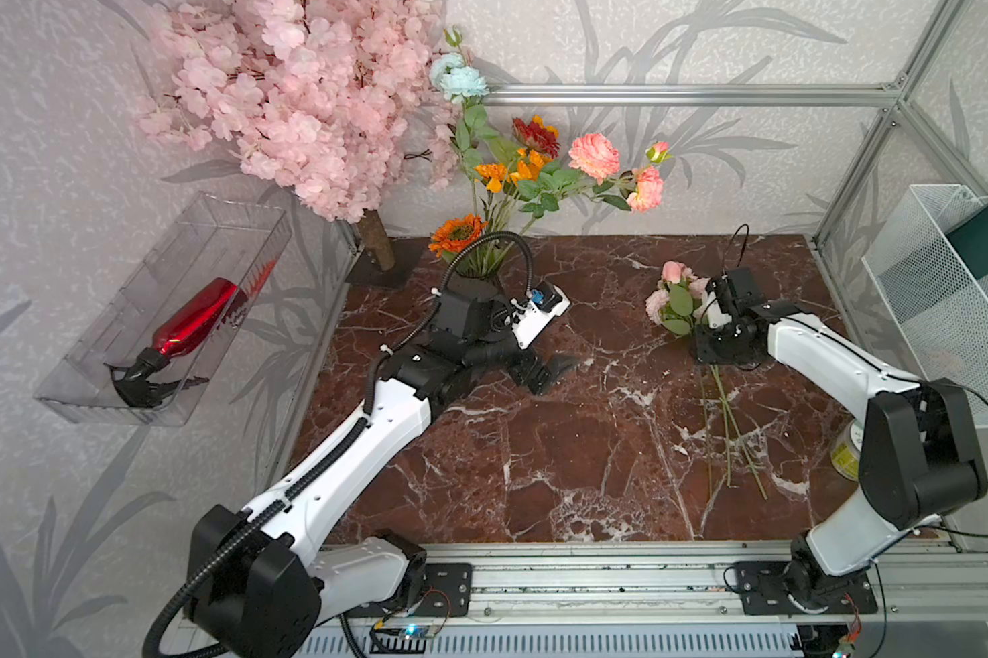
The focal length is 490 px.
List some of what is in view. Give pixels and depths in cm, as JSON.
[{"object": "pink cherry blossom tree", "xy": [342, 112], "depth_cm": 80.9}]
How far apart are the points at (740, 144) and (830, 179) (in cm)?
25.4
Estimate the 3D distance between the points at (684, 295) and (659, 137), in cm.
34.6
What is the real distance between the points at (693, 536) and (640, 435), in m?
0.18
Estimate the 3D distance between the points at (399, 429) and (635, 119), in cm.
78.4
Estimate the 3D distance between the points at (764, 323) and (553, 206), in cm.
36.0
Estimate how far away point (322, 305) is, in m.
1.15
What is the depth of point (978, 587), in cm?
76.6
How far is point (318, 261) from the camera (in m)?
1.14
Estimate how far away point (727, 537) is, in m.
0.81
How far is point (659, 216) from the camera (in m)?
1.24
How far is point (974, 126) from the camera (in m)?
0.82
